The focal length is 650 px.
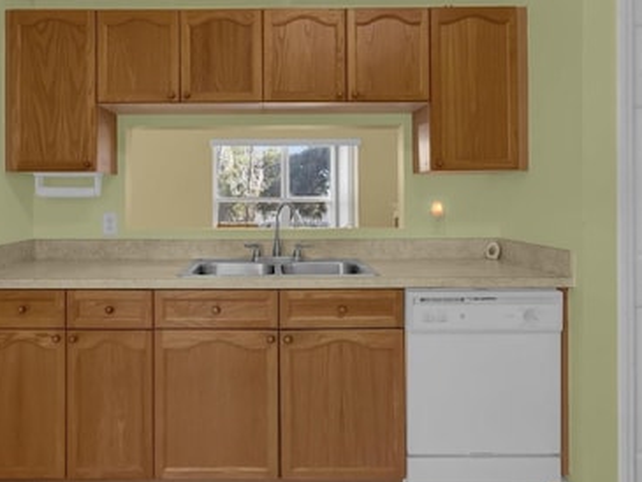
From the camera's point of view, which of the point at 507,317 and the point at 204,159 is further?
the point at 204,159

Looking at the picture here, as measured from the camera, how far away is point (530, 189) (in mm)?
3041

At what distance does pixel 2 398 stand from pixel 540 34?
2751 mm

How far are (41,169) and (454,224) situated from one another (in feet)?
6.80

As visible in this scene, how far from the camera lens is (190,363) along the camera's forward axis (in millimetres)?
2619

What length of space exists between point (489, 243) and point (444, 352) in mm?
887

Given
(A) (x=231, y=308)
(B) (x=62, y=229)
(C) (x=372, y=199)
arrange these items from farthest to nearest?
(C) (x=372, y=199)
(B) (x=62, y=229)
(A) (x=231, y=308)

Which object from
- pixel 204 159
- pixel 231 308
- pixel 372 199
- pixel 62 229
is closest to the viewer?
pixel 231 308

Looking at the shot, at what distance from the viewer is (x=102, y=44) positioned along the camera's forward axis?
289 centimetres

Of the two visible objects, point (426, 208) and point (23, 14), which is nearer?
point (23, 14)

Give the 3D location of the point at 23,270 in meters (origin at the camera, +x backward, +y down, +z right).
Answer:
(-2.85, 0.13, -1.35)

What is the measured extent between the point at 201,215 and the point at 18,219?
9.77 feet

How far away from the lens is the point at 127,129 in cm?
328

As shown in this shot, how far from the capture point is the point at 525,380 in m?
2.71

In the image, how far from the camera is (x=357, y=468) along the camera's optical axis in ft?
8.81

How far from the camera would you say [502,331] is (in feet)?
8.82

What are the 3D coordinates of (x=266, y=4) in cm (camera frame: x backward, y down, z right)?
(-321, -121, -28)

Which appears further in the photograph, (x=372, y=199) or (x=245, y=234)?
(x=372, y=199)

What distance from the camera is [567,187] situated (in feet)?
8.75

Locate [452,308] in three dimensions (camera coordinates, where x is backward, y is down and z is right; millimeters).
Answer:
(-2669, 269, 526)

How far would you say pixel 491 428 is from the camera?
8.90ft

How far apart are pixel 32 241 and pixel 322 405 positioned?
174 centimetres

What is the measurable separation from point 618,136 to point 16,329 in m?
2.49
